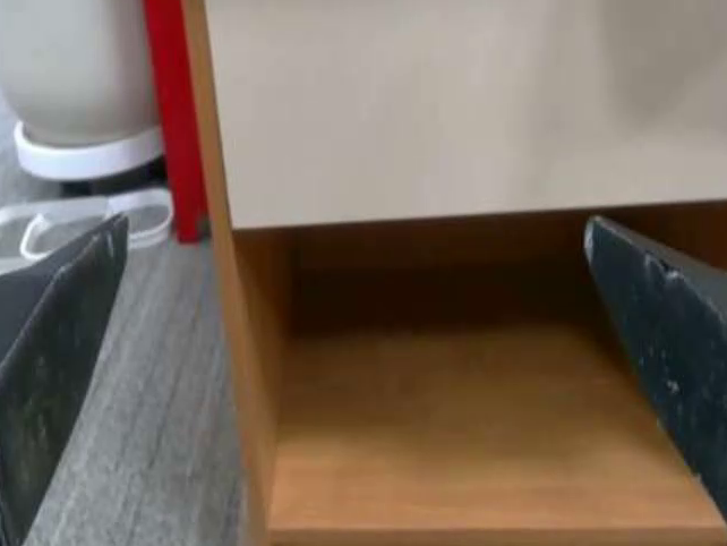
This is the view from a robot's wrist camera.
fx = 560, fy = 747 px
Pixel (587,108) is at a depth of 12 inches.
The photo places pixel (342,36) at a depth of 11 inches.
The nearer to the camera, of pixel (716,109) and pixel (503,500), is pixel (716,109).
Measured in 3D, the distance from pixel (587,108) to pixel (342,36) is 5 inches.
